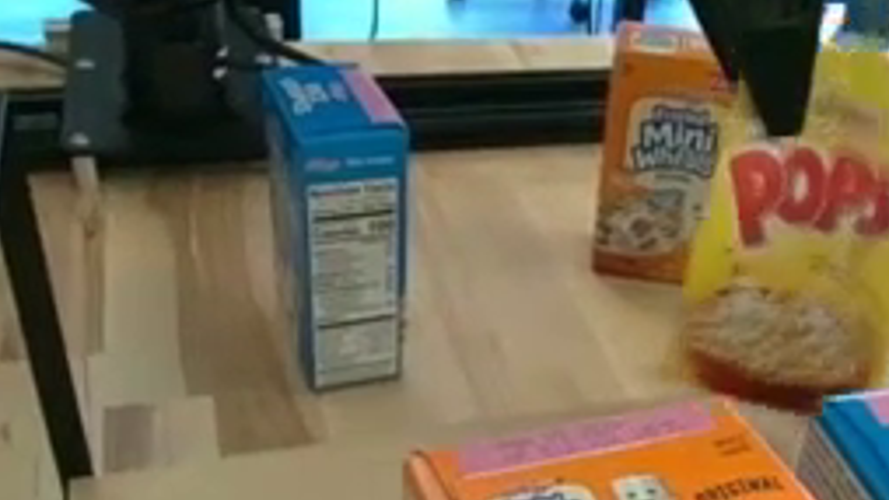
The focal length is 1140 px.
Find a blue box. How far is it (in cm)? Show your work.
Pixel: (334, 117)
Edges: (330, 67), (358, 380)
Size in pixels = sqrt((358 - 330)^2 + (380 - 67)^2) = 314 px
True size: about 13.3 cm
Distance = focal length * true size / size in pixels = 1140 * 13.3 / 314 = 48.3 cm
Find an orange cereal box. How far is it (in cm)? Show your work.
Pixel: (666, 82)
Edges: (643, 278), (678, 32)
Size in pixels = sqrt((678 - 643)^2 + (278 - 32)^2) = 248 px
True size: about 12.6 cm
Distance = focal length * true size / size in pixels = 1140 * 12.6 / 248 = 57.9 cm
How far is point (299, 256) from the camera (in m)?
0.463
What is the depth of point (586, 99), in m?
0.759
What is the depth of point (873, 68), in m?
0.357
